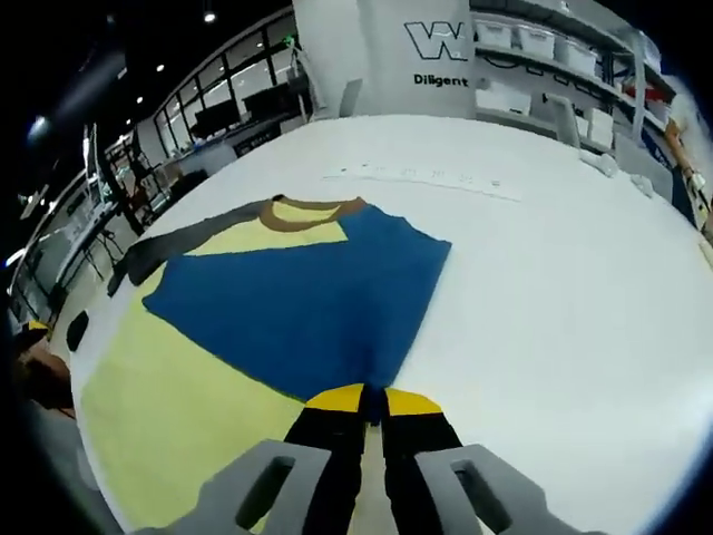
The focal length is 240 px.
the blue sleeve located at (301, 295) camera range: 16.9 centimetres
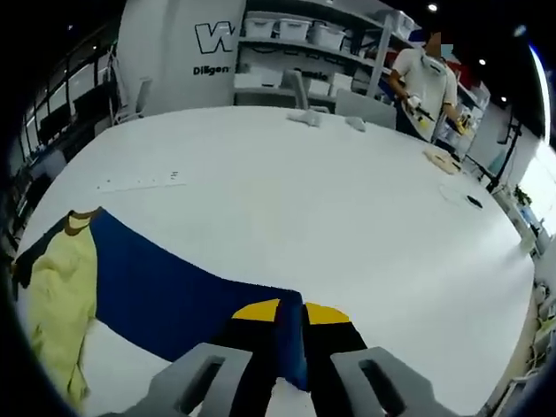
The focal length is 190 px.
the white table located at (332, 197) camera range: 32.6 centimetres
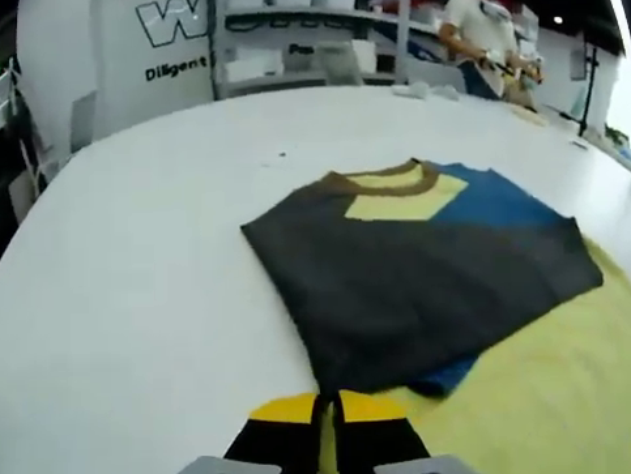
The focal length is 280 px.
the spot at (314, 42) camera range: 220.6 centimetres
